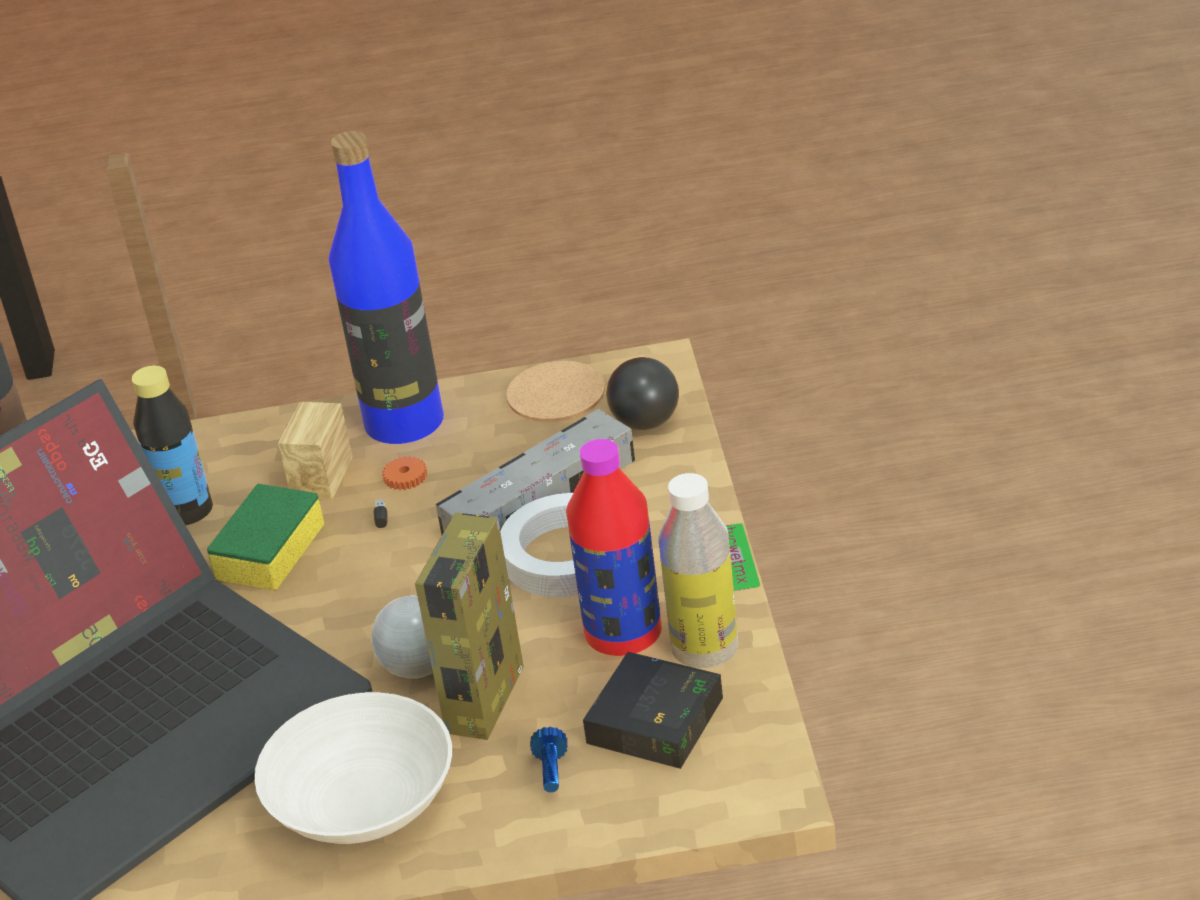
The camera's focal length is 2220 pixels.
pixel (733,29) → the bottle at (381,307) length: 8.0 feet.
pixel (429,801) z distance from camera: 5.4 feet.
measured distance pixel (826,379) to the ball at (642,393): 4.4 feet.
